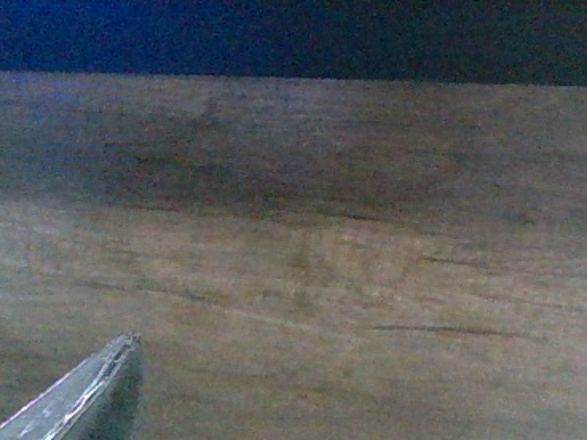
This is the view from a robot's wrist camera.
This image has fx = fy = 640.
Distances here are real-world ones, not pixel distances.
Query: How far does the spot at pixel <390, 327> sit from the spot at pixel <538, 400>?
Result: 6.8 centimeters
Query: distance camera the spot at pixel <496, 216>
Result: 25.9 centimeters
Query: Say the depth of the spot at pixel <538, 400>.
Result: 25.4 centimeters
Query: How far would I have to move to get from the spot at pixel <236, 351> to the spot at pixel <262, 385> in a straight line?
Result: 1.9 centimeters
